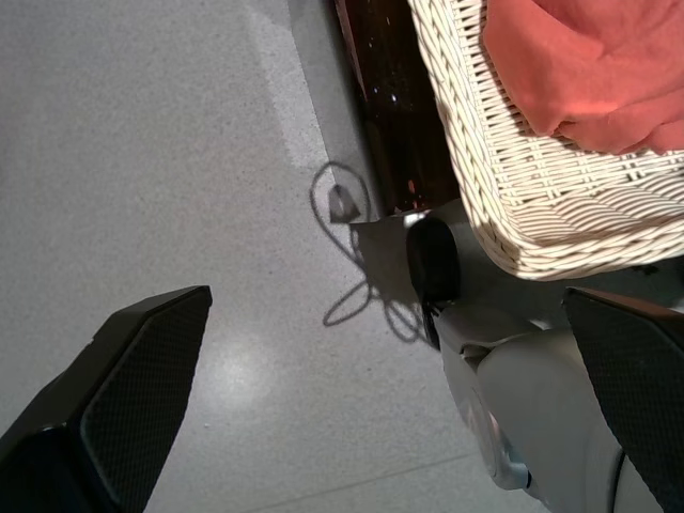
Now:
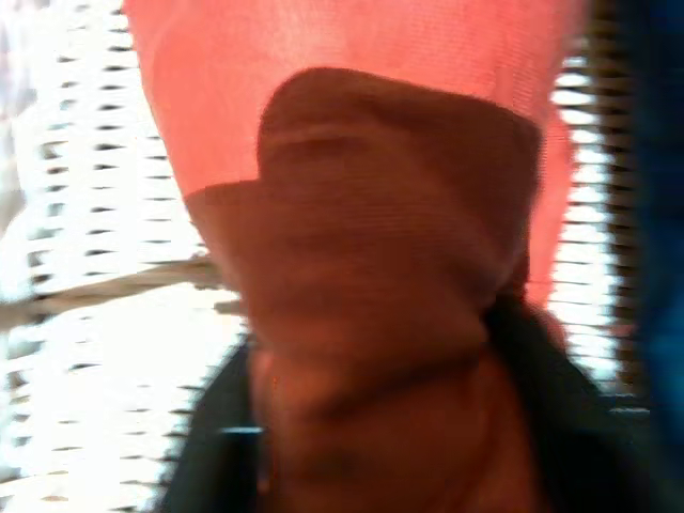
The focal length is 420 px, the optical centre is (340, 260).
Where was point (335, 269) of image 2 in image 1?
out of view
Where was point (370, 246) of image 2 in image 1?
out of view
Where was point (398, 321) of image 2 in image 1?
out of view
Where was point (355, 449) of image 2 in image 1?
out of view
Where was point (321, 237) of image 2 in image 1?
out of view
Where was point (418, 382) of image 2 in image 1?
out of view
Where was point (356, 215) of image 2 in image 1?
out of view
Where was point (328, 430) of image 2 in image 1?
out of view
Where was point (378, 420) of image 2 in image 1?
out of view
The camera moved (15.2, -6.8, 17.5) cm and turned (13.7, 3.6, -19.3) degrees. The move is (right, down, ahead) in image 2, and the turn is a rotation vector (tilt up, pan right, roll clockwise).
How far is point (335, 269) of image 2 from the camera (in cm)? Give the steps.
Match in image 1: out of view, so can't triangulate
Estimated depth ≈ 7.2 cm
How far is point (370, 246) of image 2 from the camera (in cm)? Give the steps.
Match in image 1: out of view, so can't triangulate
Estimated depth ≈ 7.2 cm
